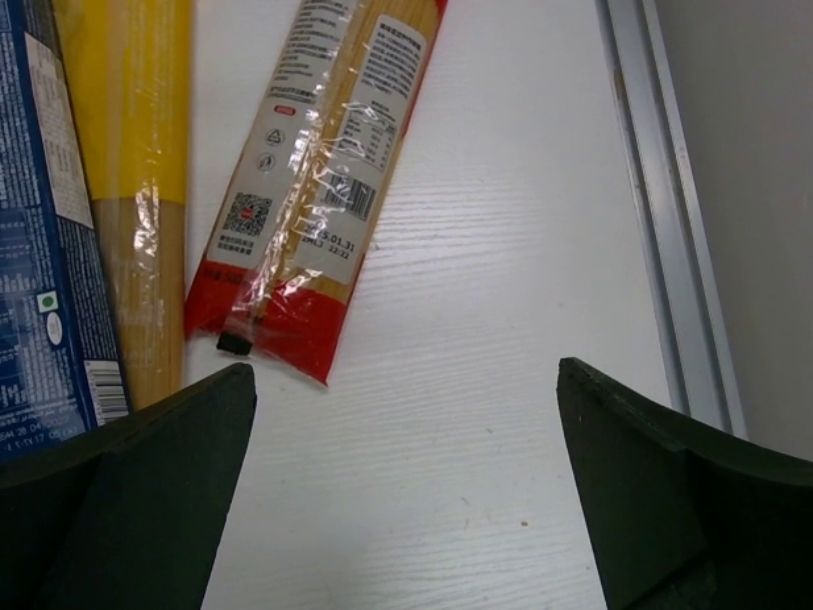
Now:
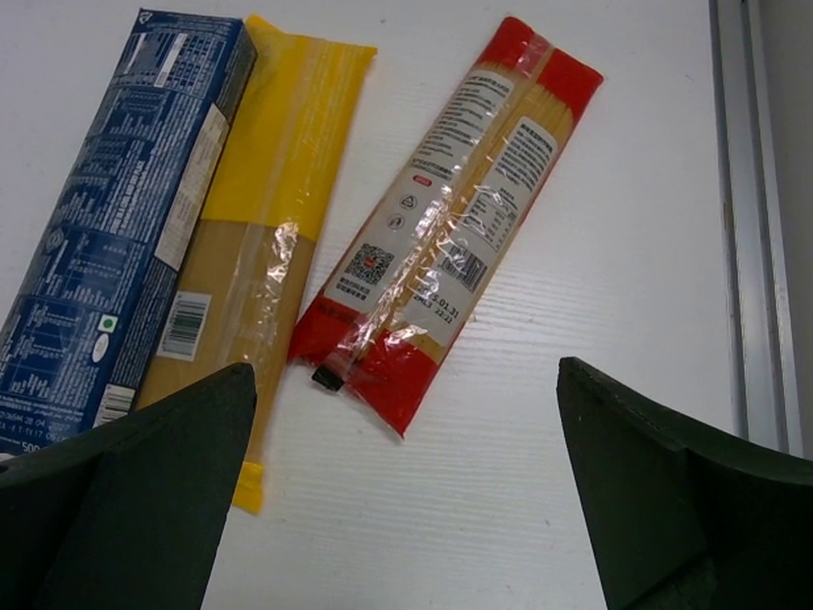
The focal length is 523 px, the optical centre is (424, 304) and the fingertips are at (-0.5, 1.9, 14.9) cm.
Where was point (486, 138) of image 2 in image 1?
[345, 48]
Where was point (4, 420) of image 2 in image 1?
out of view
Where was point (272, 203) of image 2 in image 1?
[120, 171]
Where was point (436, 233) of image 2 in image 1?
[312, 165]
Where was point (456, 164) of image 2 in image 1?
[318, 83]
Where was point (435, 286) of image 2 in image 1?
[322, 223]
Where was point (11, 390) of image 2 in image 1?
out of view
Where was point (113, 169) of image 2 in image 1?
out of view
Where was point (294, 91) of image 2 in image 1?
[111, 33]
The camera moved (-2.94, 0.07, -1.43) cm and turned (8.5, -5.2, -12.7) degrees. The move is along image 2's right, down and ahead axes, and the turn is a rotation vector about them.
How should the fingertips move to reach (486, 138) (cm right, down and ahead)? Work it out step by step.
Match in image 1: (345, 48)
Lens distortion: small
With the camera's turn undone = (345, 48) rotated by (-8.5, 5.2, 12.7) degrees = (442, 134)
Parallax in x = 442 − 486 = -44 px
Pixels from centre = 442 − 424 = 18 px
Depth = (focal length × move right − pixels from centre × move ahead) ÷ parallax = (523 × (-2.94) − 18 × (-1.43)) ÷ (-44) = (-1537.62 − (-25.74)) ÷ (-44) = -1511.88 ÷ (-44) = 34.4 cm
Right of the camera = (x − centre x) × depth ÷ focal length = (486 − 424) × 34.4 ÷ 523 = 4.1 cm
Down from the camera = (y − centre y) × depth ÷ focal length = (138 − 304) × 34.4 ÷ 523 = -10.9 cm
From the fingertips = (right, down, depth) − fingertips = (4.1, -10.9, 34.4) − (-0.5, 1.9, 14.9) = (4.6, -12.8, 19.5) cm
Between the fingers? no
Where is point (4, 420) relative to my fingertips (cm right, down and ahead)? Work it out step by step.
Match in image 1: out of view, so can't triangulate
Depth ≈ 24.0 cm
Right of the camera ≈ -19.6 cm
Down from the camera ≈ 5.4 cm
From the fingertips = (right, down, depth) − fingertips = (-19.6, 5.4, 24.0) − (-0.5, 1.9, 14.9) = (-19.1, 3.5, 9.1) cm
Between the fingers? no
